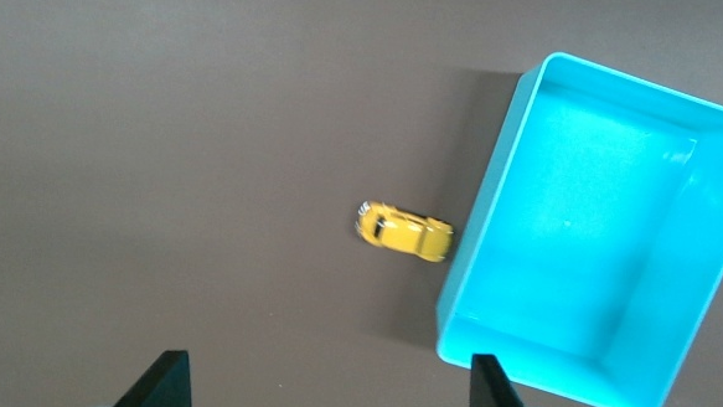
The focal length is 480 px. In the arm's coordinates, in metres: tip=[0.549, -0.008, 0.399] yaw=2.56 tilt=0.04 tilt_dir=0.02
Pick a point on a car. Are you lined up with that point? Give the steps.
Car: pixel (403, 231)
Spot straight below the gripper: (365, 193)
Gap right in the picture ≈ 0.043 m
Gap up in the picture ≈ -0.040 m
Picture right, in the arm's axes = (cos(yaw), sin(yaw)) = (cos(2.56), sin(2.56)) = (-0.836, 0.549)
Picture up, in the arm's axes = (-sin(yaw), cos(yaw)) = (-0.549, -0.836)
Move = gap right × picture right + gap up × picture up = 0.043 × (-0.836, 0.549) + (-0.040) × (-0.549, -0.836) = (-0.014, 0.057) m
New position = tip + move = (0.549, -0.008) + (-0.014, 0.057) = (0.535, 0.049) m
Length of the move = √((-0.014)² + 0.057²) = 0.059 m
Lined up (within 0.02 m)? 0.059 ≥ 0.02, so no
